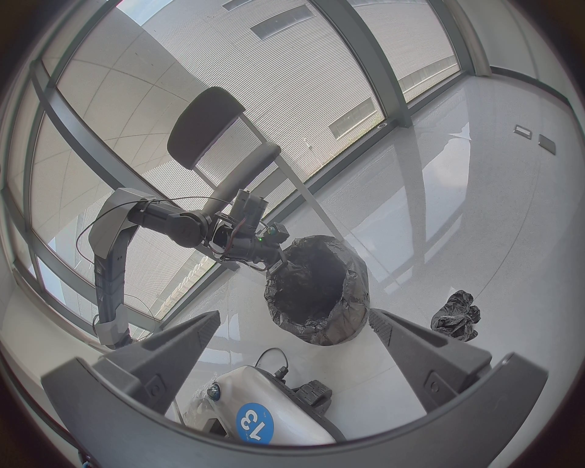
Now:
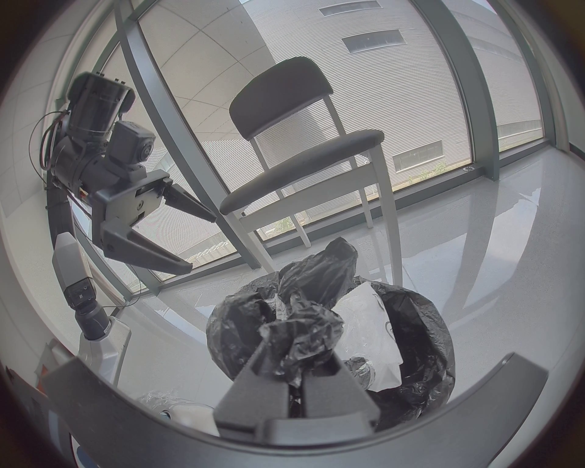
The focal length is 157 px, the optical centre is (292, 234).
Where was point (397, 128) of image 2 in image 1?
[308, 115]
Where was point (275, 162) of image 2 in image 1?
[219, 180]
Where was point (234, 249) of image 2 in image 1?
[213, 261]
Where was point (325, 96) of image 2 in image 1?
[240, 114]
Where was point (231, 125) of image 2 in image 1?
[171, 159]
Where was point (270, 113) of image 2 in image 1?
[201, 143]
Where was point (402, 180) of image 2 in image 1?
[327, 155]
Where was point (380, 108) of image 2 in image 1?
[289, 104]
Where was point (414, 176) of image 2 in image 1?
[336, 148]
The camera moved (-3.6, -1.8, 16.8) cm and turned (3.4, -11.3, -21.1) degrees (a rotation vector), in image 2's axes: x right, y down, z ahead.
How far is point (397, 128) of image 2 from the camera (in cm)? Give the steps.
Match in image 1: (308, 115)
Lens distortion: too large to triangulate
Depth by eye ≈ 57.7 cm
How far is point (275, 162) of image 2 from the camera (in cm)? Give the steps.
Match in image 1: (219, 180)
Lens distortion: too large to triangulate
Depth by eye ≈ 65.3 cm
